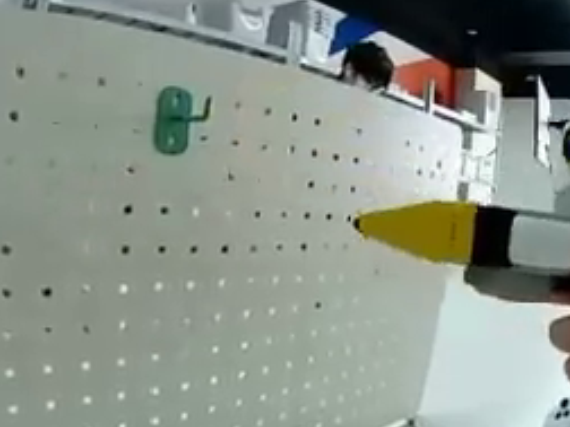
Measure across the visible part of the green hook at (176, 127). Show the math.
Real size ≈ 4.6 cm
Edge pixels: (167, 155), (189, 90)
Size in pixels = √((189 - 167)² + (155 - 90)²) = 69 px
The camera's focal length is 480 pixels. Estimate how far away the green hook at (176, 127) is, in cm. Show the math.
Distance = focal length × real size / size in pixels = 480 × 4.6 / 69 = 32.0 cm
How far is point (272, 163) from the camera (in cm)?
36.0
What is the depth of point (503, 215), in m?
0.186
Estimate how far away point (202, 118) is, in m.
0.276
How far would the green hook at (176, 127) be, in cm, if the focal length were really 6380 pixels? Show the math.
Distance = focal length × real size / size in pixels = 6380 × 4.6 / 69 = 425.3 cm
